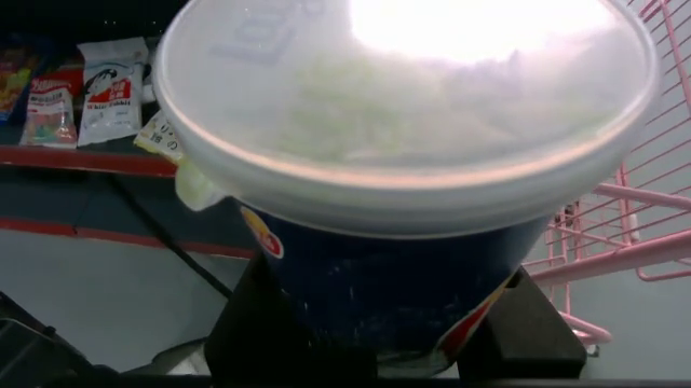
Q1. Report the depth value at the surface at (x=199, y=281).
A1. ~40.7in

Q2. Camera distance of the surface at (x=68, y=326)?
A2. ~41.4in

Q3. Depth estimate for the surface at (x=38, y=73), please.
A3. ~30.0in

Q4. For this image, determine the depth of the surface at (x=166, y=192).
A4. ~42.4in

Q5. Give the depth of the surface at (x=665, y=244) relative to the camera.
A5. ~13.1in

